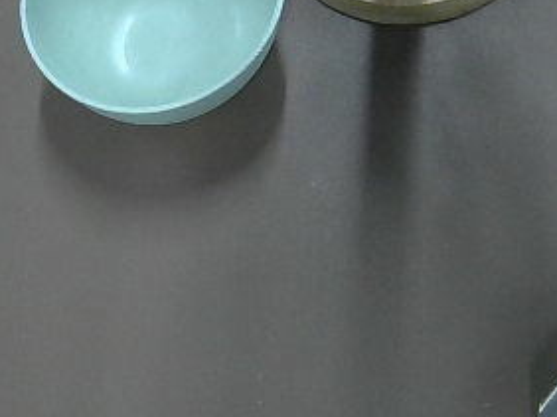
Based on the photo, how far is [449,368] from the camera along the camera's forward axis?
0.44 metres

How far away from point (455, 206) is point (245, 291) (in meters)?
0.11

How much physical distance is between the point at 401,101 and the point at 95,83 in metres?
0.16

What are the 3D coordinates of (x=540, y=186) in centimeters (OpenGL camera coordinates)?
(12.8, 1.0, -46.0)

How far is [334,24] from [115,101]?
125 mm

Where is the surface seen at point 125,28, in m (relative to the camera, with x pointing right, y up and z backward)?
(-0.084, 0.099, -0.499)

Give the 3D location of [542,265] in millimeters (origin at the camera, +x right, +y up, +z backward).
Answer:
(125, -28, -448)

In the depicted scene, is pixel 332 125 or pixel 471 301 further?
pixel 332 125

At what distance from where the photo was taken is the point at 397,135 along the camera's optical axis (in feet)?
1.56

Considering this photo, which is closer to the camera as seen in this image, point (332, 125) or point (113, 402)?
point (113, 402)

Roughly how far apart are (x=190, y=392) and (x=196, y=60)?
0.18 m

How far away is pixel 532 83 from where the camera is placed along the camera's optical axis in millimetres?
478

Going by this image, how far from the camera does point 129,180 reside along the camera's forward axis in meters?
0.48

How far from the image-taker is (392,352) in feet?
1.45

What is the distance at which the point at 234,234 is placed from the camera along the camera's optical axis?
0.47 meters

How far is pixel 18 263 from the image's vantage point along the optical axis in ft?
1.56

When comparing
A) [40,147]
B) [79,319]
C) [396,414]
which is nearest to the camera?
[396,414]

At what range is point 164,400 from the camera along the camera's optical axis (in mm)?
444

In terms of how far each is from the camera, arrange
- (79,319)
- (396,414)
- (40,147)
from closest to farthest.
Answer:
1. (396,414)
2. (79,319)
3. (40,147)

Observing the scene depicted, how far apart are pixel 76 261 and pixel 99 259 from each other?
13 mm

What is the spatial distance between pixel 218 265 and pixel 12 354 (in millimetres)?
116

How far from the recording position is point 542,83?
47.8 centimetres
